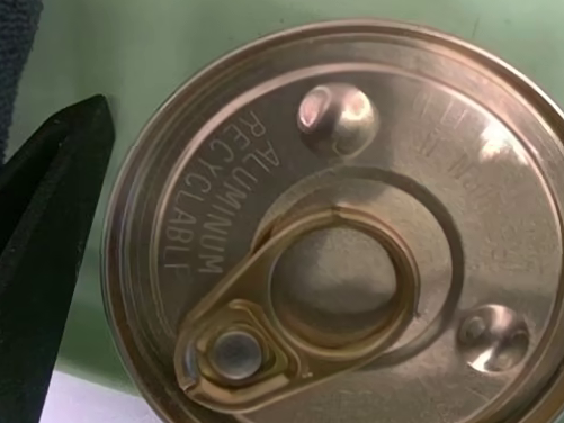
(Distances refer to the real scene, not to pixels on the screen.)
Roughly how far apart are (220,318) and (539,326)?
0.151ft

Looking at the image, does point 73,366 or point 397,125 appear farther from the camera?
point 73,366

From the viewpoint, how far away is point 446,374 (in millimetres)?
108

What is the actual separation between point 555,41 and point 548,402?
2.38 inches

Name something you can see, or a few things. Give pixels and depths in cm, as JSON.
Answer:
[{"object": "gold-lidded tin", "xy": [363, 257], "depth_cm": 10.5}]

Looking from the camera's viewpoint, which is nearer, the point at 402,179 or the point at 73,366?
the point at 402,179

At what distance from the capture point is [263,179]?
10.5cm

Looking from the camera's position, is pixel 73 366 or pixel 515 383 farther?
pixel 73 366

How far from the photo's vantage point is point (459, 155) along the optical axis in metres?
0.101

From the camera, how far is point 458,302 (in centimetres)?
10.6

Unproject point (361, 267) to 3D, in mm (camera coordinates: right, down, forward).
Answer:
(12, 8, 105)

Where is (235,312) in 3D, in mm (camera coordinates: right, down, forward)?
(-6, 14, 105)

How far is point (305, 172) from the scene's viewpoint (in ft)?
0.341

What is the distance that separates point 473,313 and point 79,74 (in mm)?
80

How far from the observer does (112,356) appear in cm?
13.7

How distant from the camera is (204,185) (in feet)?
0.347

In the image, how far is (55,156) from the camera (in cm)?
11.0
